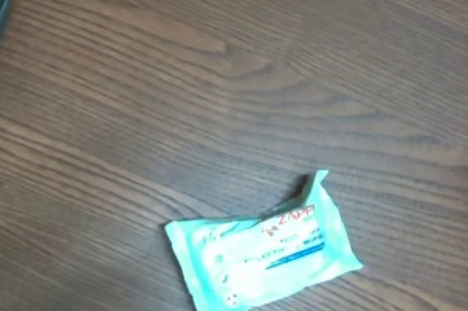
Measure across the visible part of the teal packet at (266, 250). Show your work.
Physical size ≈ 12.2 cm
Edges: (186, 281), (341, 222)
Size in pixels = √((341 − 186)² + (281 − 222)²) = 166 px
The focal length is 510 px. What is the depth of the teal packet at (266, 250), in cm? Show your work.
Depth = focal length × physical size ÷ size in pixels = 510 × 12.2 ÷ 166 = 37.5 cm
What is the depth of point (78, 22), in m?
0.377
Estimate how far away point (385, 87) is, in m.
0.397
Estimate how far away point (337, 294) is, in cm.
38.5
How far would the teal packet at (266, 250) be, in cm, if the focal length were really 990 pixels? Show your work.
Depth = focal length × physical size ÷ size in pixels = 990 × 12.2 ÷ 166 = 72.8 cm
